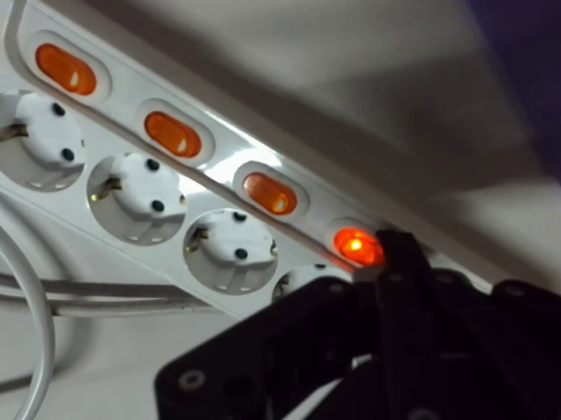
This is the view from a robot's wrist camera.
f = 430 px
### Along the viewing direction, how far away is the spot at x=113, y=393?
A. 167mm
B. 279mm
B

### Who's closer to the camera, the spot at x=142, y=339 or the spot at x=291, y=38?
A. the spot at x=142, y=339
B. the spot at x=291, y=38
B

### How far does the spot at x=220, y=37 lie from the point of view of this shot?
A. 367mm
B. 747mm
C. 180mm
C

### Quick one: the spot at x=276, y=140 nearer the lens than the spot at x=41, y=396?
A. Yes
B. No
A

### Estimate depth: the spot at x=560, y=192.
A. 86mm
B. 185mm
B

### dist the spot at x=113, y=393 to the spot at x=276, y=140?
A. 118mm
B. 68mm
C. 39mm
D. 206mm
D

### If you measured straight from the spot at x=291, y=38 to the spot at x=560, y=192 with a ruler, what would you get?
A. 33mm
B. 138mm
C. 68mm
B

